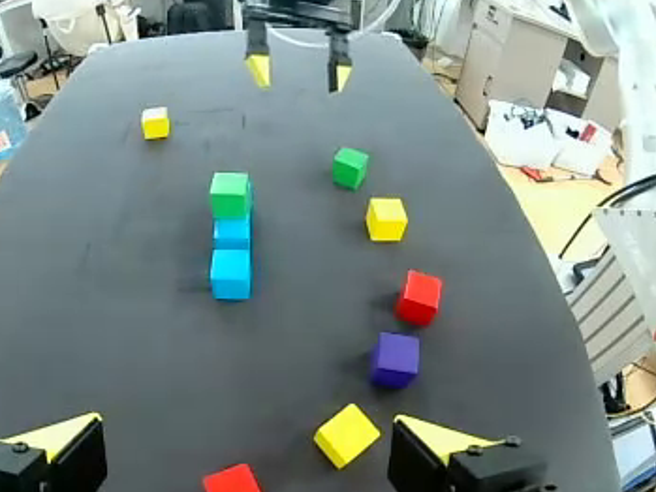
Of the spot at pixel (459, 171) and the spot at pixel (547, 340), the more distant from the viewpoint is the spot at pixel (459, 171).
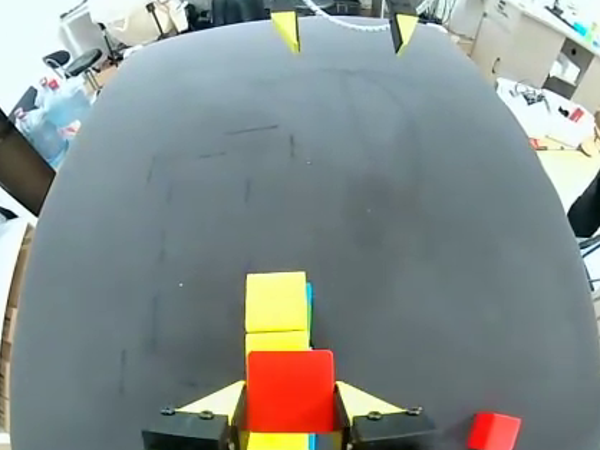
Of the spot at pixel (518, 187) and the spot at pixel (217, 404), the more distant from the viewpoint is the spot at pixel (518, 187).
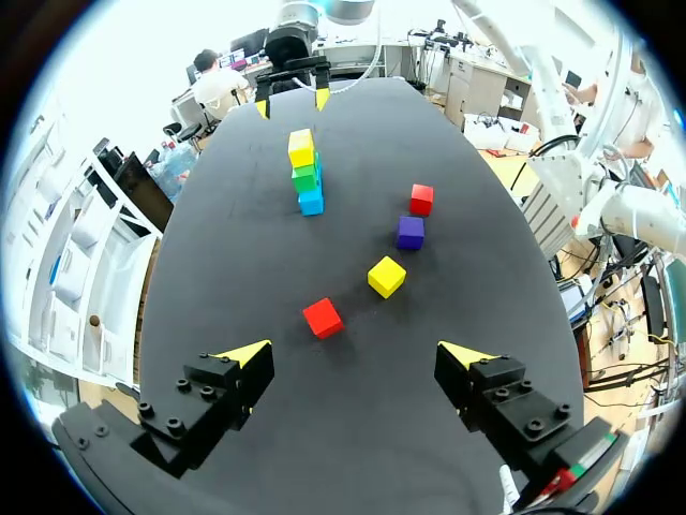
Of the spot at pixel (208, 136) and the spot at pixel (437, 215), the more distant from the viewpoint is the spot at pixel (208, 136).
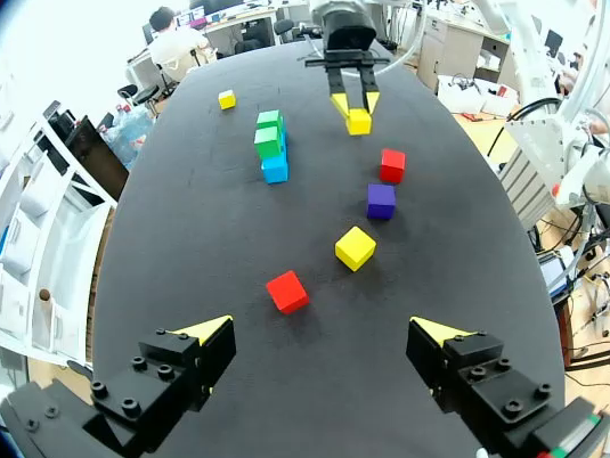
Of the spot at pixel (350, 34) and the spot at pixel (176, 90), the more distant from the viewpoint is the spot at pixel (176, 90).
